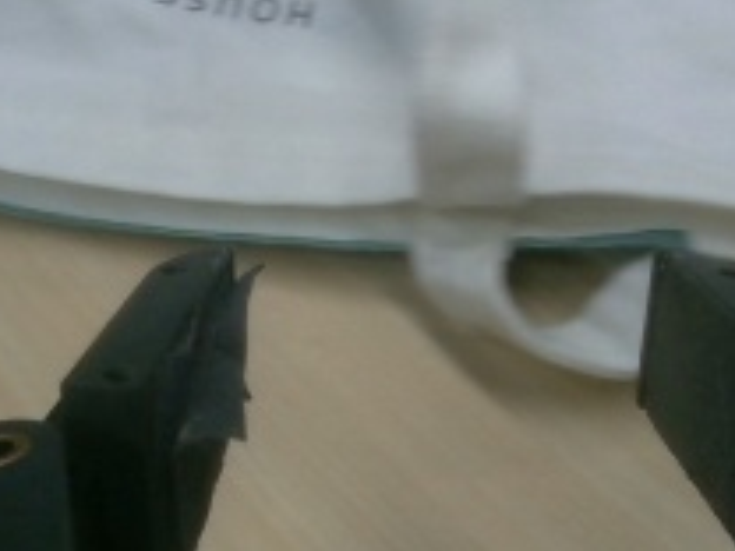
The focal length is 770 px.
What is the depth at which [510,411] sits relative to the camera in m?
0.179

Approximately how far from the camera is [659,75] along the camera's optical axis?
0.717 ft

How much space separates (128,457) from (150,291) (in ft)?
0.075

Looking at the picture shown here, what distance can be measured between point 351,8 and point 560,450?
146 millimetres

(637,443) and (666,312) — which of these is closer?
(666,312)

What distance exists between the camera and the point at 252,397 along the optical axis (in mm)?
187

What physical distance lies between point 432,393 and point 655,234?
0.220 feet

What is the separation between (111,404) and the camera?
0.067 m

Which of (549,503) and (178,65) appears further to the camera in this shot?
(178,65)

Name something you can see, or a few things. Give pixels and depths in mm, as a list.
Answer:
- loop handle [524, 309]: 192 mm

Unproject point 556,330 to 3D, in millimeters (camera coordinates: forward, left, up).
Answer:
(186, -46, -13)

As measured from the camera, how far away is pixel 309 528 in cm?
16.9

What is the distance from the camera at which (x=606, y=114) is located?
0.687 feet

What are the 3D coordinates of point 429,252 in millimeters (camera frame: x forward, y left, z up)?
(190, -15, 6)

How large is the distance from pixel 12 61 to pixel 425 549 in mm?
191

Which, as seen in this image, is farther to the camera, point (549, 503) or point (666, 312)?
point (549, 503)

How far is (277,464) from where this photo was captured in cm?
17.7

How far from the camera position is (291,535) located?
0.553 feet
